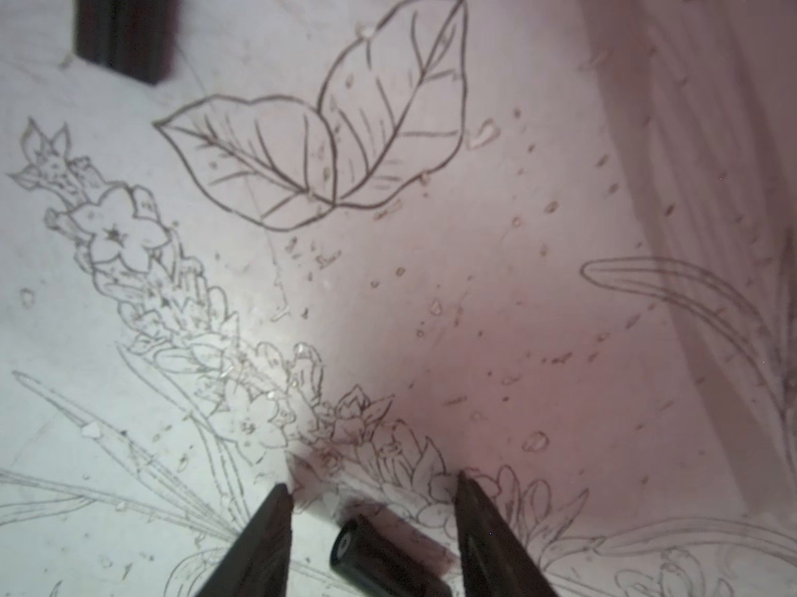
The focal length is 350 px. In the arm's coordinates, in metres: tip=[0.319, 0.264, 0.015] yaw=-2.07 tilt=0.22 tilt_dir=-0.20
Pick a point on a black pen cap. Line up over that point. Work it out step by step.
Black pen cap: pixel (389, 567)
Spot straight below the gripper: (368, 493)
Offset right in the image ≈ 0.007 m
Offset up in the image ≈ -0.019 m
Image right, in the arm's axes = (cos(yaw), sin(yaw)) = (cos(-2.07), sin(-2.07)) = (-0.479, -0.878)
Image up, in the arm's axes = (-sin(yaw), cos(yaw)) = (0.878, -0.479)
Move = offset right · image right + offset up · image up = 0.007 · (-0.479, -0.878) + (-0.019) · (0.878, -0.479) = (-0.020, 0.003) m
Target = tip + move = (0.319, 0.264) + (-0.020, 0.003) = (0.299, 0.267) m
Distance to move = √((-0.020)² + 0.003²) = 0.02022 m
Lined up already (within 0.02 m)? 0.02022 ≥ 0.02, so no
